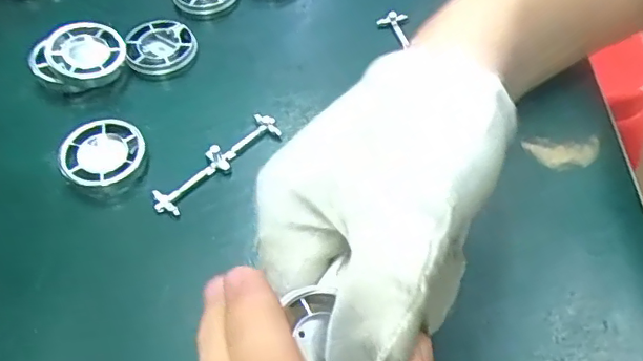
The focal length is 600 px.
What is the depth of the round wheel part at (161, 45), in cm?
33.1
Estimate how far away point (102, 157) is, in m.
0.279
